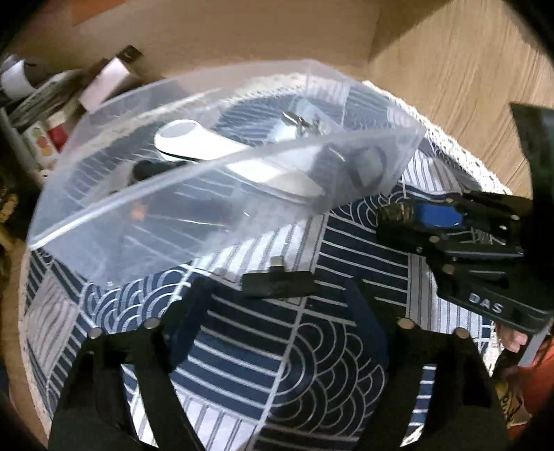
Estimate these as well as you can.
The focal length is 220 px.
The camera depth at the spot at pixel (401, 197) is 7.1 inches.
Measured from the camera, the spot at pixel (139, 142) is 7.9 inches away.
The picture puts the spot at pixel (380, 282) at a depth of 5.2 inches.
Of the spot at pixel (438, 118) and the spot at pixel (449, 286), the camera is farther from the spot at pixel (438, 118).
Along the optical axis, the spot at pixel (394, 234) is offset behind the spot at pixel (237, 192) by 1.4 inches.
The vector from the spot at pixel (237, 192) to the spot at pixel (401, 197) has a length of 6.3 inches.
